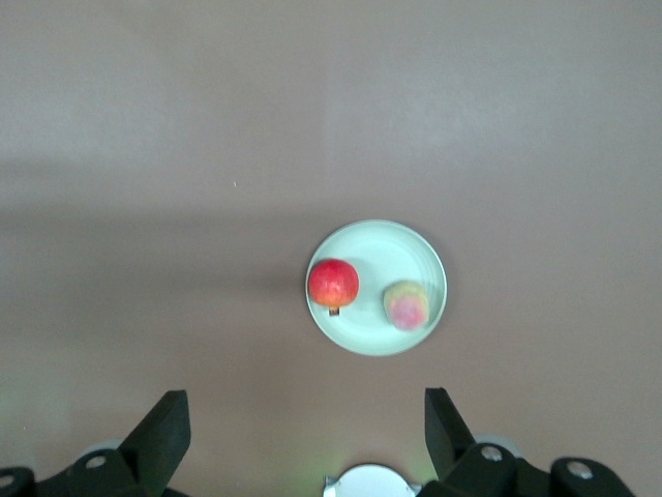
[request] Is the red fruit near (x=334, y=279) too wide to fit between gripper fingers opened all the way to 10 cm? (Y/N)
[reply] N
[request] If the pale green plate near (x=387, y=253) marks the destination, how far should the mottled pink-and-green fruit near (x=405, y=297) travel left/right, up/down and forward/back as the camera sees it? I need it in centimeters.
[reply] 2.3 to the left; 6.7 up; 4.1 forward
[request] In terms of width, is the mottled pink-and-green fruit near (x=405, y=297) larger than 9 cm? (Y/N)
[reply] N
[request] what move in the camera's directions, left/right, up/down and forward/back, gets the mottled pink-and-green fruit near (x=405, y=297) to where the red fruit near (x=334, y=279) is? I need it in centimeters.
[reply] 10.7 to the left; 2.8 up; 0.0 back
